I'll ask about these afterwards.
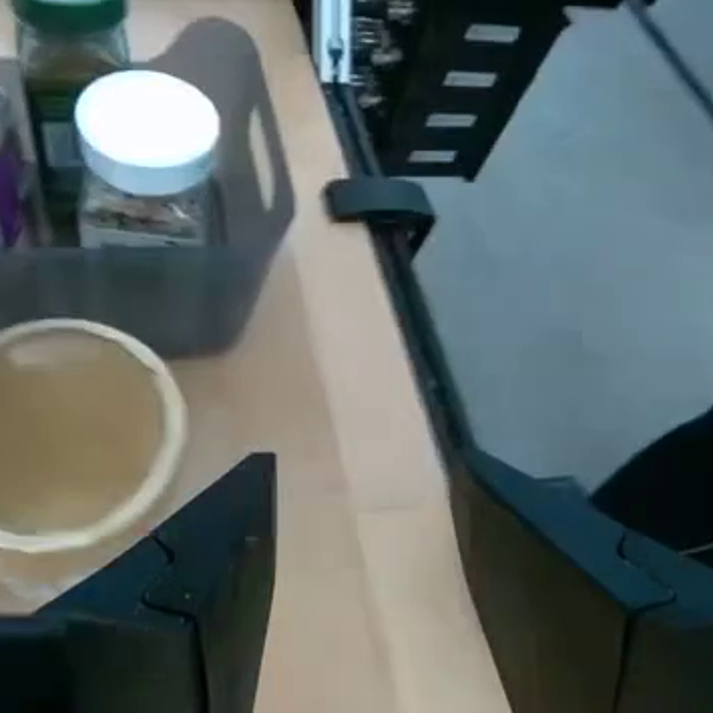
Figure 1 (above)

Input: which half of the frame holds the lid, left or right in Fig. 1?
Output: left
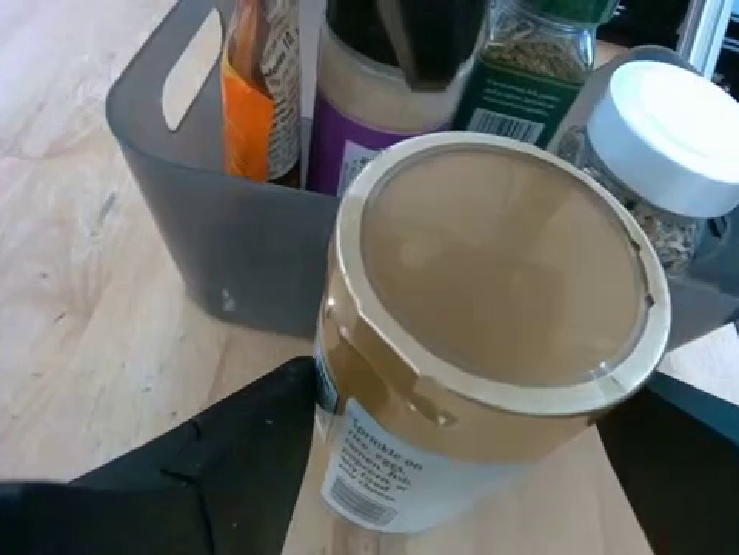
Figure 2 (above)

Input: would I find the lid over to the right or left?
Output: right
